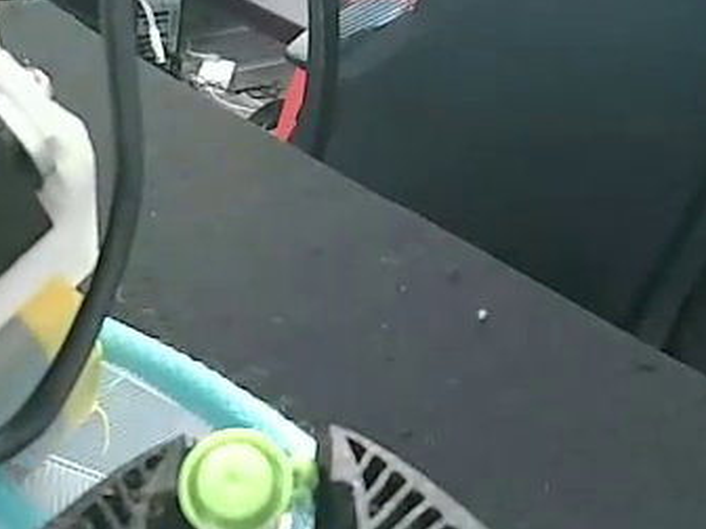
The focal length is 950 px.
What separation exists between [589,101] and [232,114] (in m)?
0.27

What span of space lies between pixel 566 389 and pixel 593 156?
322mm

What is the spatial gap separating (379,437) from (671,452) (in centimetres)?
12.4

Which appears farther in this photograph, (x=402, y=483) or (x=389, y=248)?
(x=389, y=248)

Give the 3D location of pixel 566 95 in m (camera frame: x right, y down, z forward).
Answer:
(0.150, -0.119, 0.683)

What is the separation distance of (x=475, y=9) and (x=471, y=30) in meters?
0.01

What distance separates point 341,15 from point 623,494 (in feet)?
1.58

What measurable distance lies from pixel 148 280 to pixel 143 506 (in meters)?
0.31

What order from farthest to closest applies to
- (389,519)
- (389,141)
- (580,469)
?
(389,141) > (580,469) > (389,519)

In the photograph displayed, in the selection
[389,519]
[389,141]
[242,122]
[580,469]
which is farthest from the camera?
[389,141]

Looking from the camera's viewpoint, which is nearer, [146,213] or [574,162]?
[146,213]

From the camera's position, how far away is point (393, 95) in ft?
2.47

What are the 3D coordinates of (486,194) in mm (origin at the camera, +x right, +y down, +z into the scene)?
(104, -55, 748)

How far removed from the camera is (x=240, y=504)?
0.12 meters

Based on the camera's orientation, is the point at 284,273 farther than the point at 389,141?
No

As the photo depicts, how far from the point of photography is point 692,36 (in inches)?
24.63

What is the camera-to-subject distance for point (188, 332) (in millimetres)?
393

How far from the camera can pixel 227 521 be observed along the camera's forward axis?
11.8 cm

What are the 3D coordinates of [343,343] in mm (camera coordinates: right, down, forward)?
(-4, 34, 408)

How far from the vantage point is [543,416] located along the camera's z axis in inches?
15.58

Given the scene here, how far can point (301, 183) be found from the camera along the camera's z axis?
50.8cm

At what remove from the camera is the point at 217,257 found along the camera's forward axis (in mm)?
441

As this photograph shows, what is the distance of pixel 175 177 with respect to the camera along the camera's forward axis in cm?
48.7
